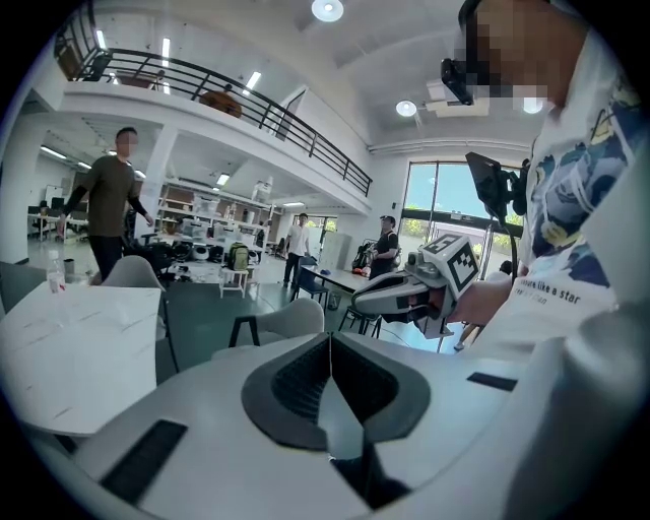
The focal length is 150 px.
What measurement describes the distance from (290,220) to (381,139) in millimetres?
4655

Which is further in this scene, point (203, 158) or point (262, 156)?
point (203, 158)

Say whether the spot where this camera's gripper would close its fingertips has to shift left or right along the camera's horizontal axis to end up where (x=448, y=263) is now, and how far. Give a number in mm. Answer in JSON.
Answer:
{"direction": "right", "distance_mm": 144}

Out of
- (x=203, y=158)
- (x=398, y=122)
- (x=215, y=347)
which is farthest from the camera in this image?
(x=398, y=122)

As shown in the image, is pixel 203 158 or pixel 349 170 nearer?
pixel 203 158

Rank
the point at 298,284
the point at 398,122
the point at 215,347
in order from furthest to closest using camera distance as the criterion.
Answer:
1. the point at 398,122
2. the point at 298,284
3. the point at 215,347

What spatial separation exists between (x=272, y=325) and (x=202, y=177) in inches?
240.32

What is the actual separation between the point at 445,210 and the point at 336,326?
4.389m

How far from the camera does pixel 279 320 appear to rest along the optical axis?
0.874 meters

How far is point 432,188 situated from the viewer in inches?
157.07

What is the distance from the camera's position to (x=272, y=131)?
260.7 cm

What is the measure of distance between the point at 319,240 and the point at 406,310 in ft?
21.273

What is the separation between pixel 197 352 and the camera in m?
0.982

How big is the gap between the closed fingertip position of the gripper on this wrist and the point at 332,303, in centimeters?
268.5

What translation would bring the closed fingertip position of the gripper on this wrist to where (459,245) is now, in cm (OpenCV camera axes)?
(16.5, -7.0, 5.4)

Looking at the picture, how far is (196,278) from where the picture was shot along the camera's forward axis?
92.80 inches

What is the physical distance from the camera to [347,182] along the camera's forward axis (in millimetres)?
4369

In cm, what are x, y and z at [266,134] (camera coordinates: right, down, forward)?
(-108.1, -220.5, 220.5)

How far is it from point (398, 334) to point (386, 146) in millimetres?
5445

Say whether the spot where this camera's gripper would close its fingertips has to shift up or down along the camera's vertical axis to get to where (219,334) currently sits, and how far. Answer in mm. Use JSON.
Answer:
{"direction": "down", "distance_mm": 754}

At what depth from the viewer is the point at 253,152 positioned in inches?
88.04

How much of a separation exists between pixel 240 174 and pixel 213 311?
3550 mm

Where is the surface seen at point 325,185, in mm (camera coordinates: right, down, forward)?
(-40, -1762, 3526)

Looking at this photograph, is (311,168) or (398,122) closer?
(311,168)

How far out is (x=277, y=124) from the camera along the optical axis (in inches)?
99.00

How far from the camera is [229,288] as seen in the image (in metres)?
2.281

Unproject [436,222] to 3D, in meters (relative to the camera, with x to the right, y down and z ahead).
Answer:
(3.217, -1.029, 3.926)
